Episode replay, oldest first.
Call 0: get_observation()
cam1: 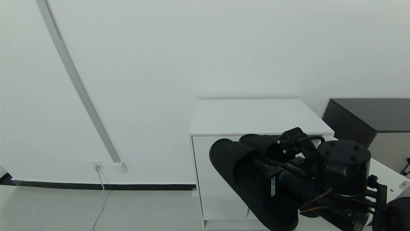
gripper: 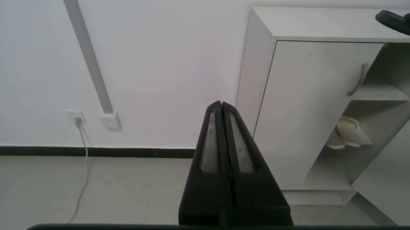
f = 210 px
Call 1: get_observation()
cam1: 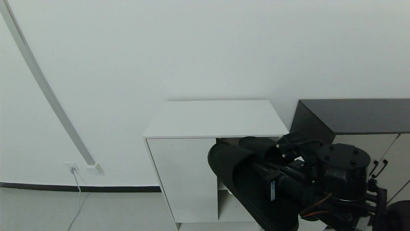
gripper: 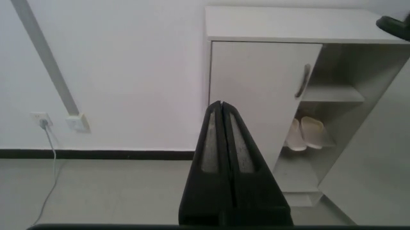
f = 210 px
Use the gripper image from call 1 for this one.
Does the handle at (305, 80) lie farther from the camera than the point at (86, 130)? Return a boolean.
False

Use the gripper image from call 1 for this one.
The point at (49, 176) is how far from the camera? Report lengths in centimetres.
Maybe 106 centimeters.

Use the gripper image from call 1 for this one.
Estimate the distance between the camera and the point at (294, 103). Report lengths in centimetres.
56 centimeters, roughly.

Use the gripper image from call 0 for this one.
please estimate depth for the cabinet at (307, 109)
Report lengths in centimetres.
59 centimeters.

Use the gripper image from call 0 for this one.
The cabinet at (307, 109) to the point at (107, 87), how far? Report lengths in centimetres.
Straight line: 74 centimeters.

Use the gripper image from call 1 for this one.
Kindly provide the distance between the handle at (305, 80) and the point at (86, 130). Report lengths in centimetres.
That's roughly 96 centimeters.

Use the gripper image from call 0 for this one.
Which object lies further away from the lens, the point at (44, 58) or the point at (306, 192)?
The point at (306, 192), it's more distant.

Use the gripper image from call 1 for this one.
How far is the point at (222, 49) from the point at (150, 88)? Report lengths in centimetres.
About 47 centimeters.

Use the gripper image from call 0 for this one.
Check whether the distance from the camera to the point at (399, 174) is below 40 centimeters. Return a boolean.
False

